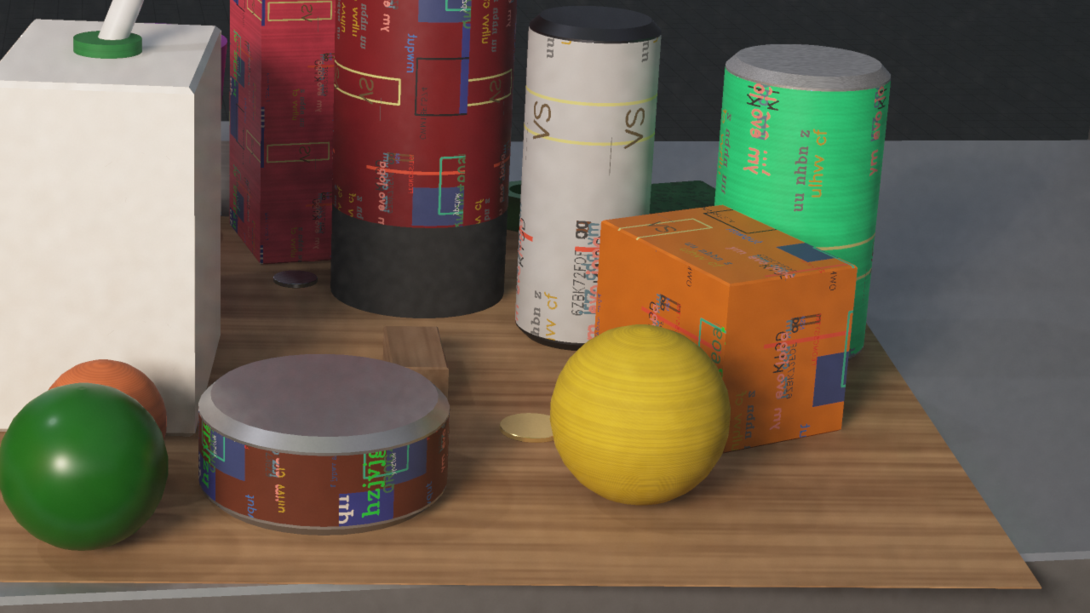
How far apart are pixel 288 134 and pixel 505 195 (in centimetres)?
10.5

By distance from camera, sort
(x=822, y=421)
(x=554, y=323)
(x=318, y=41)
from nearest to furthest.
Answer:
1. (x=822, y=421)
2. (x=554, y=323)
3. (x=318, y=41)

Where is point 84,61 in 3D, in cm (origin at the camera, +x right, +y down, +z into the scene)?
(-16.4, -8.7, 78.2)

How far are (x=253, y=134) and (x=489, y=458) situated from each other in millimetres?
256

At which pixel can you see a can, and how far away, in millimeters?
[323,443], 709 millimeters

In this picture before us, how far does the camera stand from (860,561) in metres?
0.723

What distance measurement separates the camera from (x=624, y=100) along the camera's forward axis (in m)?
0.865

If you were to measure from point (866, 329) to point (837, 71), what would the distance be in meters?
0.133

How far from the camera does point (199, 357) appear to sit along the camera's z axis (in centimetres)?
80.3

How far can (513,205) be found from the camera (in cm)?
105.0

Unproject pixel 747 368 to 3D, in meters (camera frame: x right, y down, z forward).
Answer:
(0.073, 0.022, 0.797)

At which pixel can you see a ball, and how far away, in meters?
[83,466], 0.673 meters

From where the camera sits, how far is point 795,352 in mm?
807

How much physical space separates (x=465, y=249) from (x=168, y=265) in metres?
0.183

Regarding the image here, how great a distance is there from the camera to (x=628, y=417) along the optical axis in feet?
2.371

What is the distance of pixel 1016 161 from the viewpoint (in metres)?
1.229

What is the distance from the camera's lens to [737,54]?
0.880 m

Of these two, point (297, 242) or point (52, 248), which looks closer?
point (52, 248)

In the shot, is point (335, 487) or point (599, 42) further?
point (599, 42)
